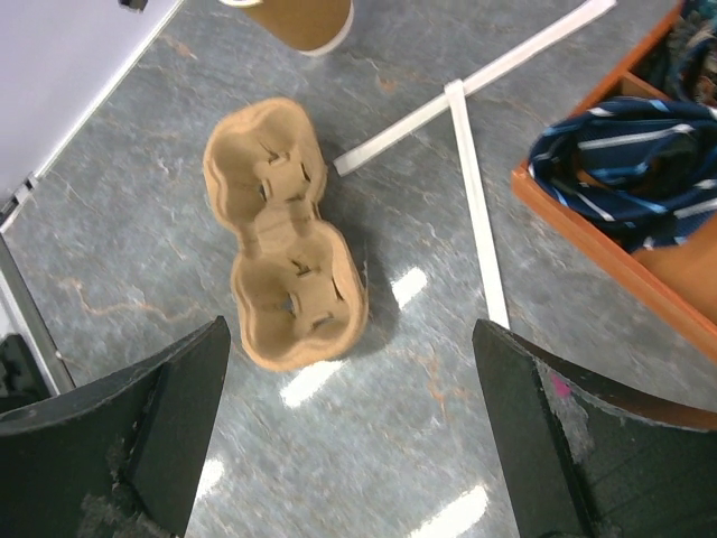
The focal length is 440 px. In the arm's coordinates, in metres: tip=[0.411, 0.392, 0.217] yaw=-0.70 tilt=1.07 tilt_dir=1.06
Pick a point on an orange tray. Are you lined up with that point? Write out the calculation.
Orange tray: pixel (627, 258)
Spot straight below the gripper: (436, 339)
Gap right in the image ≈ 0.122 m
Gap up in the image ≈ 0.044 m
Image right, in the arm's axes = (cos(yaw), sin(yaw)) = (cos(-0.70), sin(-0.70)) = (0.765, -0.644)
Image up, in the arm's axes = (-sin(yaw), cos(yaw)) = (0.644, 0.765)
Move = gap right × image right + gap up × image up = 0.122 × (0.765, -0.644) + 0.044 × (0.644, 0.765) = (0.122, -0.045) m
Goal = tip + move = (0.411, 0.392) + (0.122, -0.045) = (0.533, 0.347) m
Distance to move = √(0.122² + (-0.045)²) = 0.130 m
Lined up (within 0.02 m)? 0.130 ≥ 0.02, so no
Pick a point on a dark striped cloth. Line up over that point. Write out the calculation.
Dark striped cloth: pixel (627, 157)
Spot straight below the gripper: (436, 339)
Gap right in the image ≈ 0.122 m
Gap up in the image ≈ 0.097 m
Image right, in the arm's axes = (cos(yaw), sin(yaw)) = (cos(-0.70), sin(-0.70)) = (0.765, -0.644)
Image up, in the arm's axes = (-sin(yaw), cos(yaw)) = (0.644, 0.765)
Move = gap right × image right + gap up × image up = 0.122 × (0.765, -0.644) + 0.097 × (0.644, 0.765) = (0.156, -0.004) m
Goal = tip + move = (0.411, 0.392) + (0.156, -0.004) = (0.567, 0.388) m
Distance to move = √(0.156² + (-0.004)²) = 0.156 m
Lined up before the move (within 0.02 m)? 0.156 ≥ 0.02, so no
